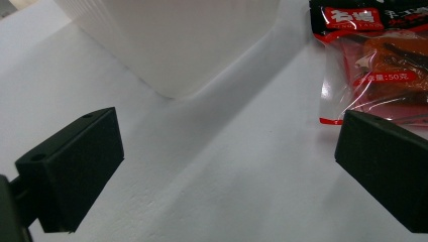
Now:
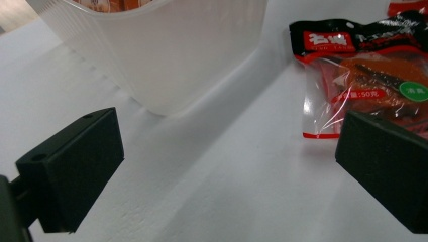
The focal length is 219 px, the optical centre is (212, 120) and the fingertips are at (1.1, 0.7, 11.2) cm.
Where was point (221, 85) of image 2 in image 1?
[233, 66]
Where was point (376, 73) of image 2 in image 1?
[407, 53]
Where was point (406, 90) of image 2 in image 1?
out of view
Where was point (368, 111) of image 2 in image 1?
[395, 96]
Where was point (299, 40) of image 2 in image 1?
[319, 17]
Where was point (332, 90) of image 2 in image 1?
[355, 72]
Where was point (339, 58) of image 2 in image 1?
[364, 37]
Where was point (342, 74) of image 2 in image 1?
[367, 54]
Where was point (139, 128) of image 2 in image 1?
[148, 110]
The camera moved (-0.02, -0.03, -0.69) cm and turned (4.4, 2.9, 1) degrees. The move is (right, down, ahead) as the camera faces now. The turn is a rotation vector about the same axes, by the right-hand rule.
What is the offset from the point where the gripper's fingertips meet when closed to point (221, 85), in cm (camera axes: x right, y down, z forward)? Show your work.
Same point in image 1: (233, 66)
Lens distortion: small
Without the rotation = (233, 66) rotated by (-4.4, -2.9, -1) degrees = (221, 83)
Parallax in y = 83 − 85 = -2 px, too small to triangulate
Estimated depth ≈ 19.7 cm
Right of the camera = (x − centre x) × depth ÷ focal length = (221 − 212) × 19.7 ÷ 219 = 0.8 cm
Down from the camera = (y − centre y) × depth ÷ focal length = (85 − 120) × 19.7 ÷ 219 = -3.1 cm
Offset = (right, down, depth) − fingertips = (0.8, -3.1, 19.7) − (1.1, 0.7, 11.2) = (-0.3, -3.8, 8.5) cm
Between the fingers? no
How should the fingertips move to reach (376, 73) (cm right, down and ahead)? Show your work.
Same point in image 1: (407, 53)
Lens distortion: small
Without the rotation = (407, 53) rotated by (-4.4, -2.9, -1) degrees = (383, 70)
Parallax in x = 383 − 376 = 7 px, too small to triangulate
Estimated depth ≈ 15.7 cm
Right of the camera = (x − centre x) × depth ÷ focal length = (376 − 212) × 15.7 ÷ 219 = 11.8 cm
Down from the camera = (y − centre y) × depth ÷ focal length = (73 − 120) × 15.7 ÷ 219 = -3.4 cm
Offset = (right, down, depth) − fingertips = (11.8, -3.4, 15.7) − (1.1, 0.7, 11.2) = (10.7, -4.1, 4.5) cm
Between the fingers? no
